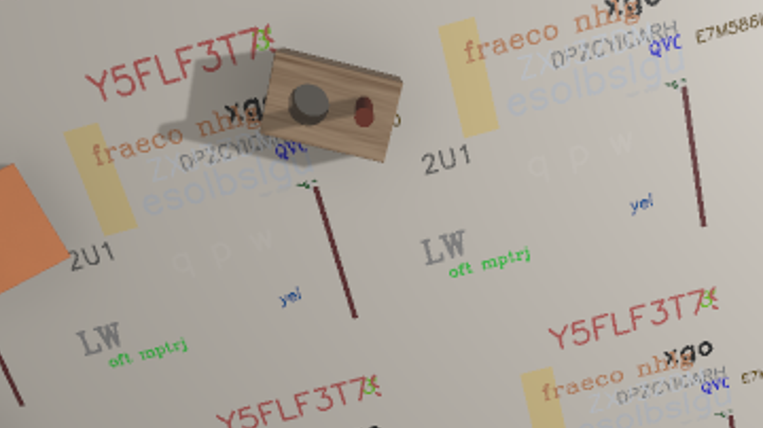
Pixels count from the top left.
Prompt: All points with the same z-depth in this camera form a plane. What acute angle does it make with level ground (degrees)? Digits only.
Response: 14

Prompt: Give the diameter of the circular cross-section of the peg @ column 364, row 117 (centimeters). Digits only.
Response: 0.8

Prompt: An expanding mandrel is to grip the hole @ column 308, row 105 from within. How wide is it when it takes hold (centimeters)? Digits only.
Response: 2.0

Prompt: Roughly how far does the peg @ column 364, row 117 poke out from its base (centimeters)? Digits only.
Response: 4.9

